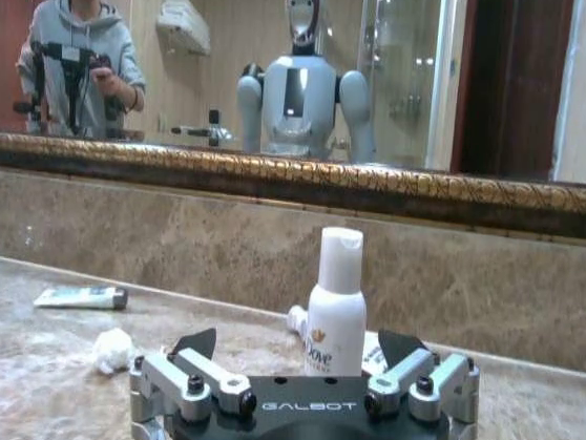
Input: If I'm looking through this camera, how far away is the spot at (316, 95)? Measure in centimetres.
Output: Its depth is about 132.0 cm.
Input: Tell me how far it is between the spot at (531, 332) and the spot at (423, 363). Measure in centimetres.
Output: Close to 37.0 cm.
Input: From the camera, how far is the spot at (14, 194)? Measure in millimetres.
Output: I'd say 600 mm.
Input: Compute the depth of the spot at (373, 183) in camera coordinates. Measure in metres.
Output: Its depth is about 0.474 m.
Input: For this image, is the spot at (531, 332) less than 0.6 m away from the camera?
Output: yes
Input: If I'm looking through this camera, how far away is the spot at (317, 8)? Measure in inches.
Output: 50.4 in.
